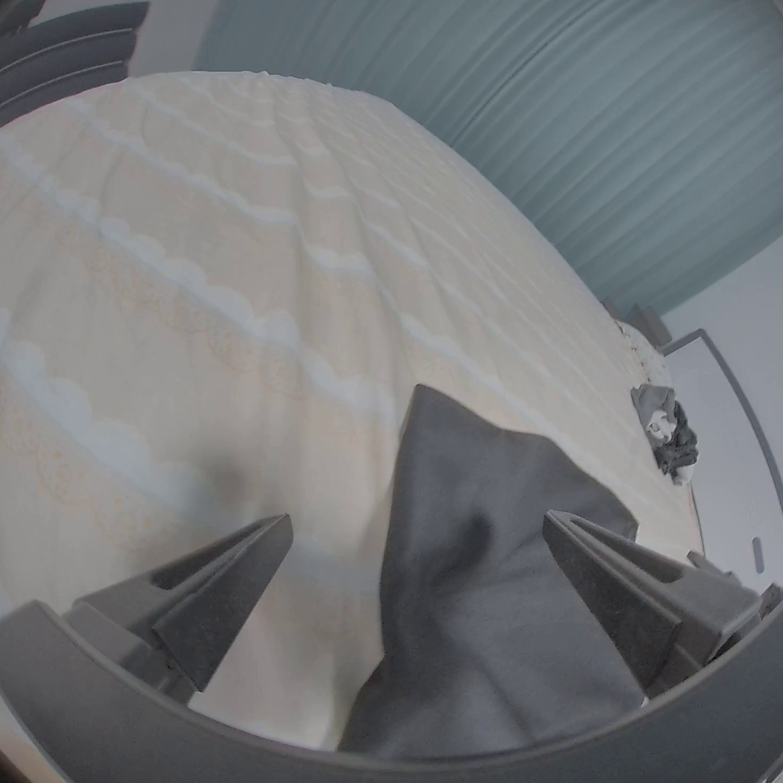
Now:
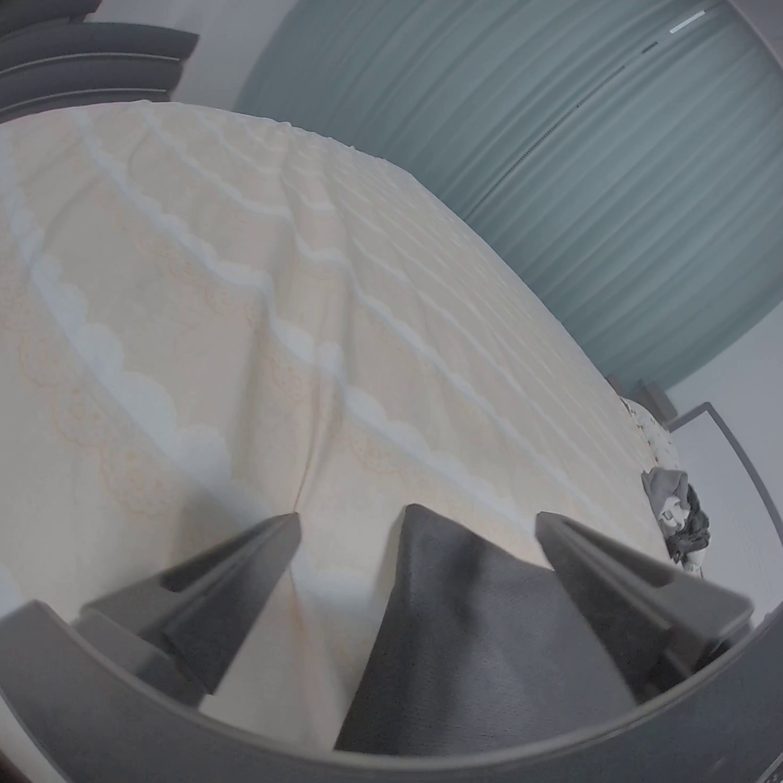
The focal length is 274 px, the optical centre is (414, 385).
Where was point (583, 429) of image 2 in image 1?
[568, 338]
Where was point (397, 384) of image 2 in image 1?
[401, 287]
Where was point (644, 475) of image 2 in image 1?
[633, 390]
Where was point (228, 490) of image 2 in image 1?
[297, 350]
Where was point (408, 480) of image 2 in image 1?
[414, 354]
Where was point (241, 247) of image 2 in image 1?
[265, 192]
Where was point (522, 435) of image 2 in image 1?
[507, 333]
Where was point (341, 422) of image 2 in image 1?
[364, 310]
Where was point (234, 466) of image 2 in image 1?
[299, 336]
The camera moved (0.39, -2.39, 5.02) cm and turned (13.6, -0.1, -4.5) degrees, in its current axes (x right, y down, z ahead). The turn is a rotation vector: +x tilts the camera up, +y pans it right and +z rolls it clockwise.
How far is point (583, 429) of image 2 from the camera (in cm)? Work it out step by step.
Same point in image 1: (568, 338)
Lens distortion: too large to triangulate
Depth ≈ 39.1 cm
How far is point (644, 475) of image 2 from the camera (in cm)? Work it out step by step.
Same point in image 1: (633, 390)
Lens distortion: too large to triangulate
Depth ≈ 61.3 cm
